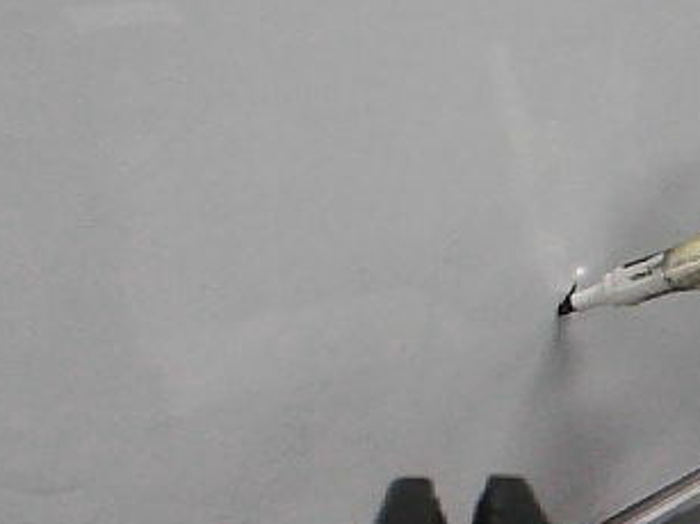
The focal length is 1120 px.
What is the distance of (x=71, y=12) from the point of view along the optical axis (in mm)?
257

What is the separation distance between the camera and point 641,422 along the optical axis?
46.5 centimetres

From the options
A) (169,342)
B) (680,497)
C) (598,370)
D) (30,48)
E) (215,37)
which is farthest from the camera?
(680,497)

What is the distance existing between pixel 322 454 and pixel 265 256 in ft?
0.243

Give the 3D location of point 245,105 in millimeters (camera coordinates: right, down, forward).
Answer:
(-27, -40, 292)

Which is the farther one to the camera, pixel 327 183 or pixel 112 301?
pixel 327 183

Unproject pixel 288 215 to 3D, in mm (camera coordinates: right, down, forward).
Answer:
(-17, -13, 312)

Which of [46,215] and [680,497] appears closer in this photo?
[46,215]

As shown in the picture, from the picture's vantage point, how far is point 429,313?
36.1cm

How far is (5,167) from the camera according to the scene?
0.853ft

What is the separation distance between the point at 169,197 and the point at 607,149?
0.562 feet

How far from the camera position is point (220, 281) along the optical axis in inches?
12.04

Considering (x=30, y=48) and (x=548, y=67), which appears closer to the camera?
(x=30, y=48)

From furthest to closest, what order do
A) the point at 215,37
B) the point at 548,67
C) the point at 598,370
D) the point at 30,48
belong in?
the point at 598,370 → the point at 548,67 → the point at 215,37 → the point at 30,48

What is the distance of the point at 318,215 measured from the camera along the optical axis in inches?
12.55

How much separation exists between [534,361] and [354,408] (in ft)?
0.275

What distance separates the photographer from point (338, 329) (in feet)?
1.109

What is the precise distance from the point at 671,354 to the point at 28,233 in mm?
288

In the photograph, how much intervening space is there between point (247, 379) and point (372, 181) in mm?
67

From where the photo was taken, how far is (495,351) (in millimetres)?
389

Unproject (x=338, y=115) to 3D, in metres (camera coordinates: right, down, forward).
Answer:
(-0.003, -0.041, 0.311)

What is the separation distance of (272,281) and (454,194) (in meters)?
0.069

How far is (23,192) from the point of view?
264 millimetres
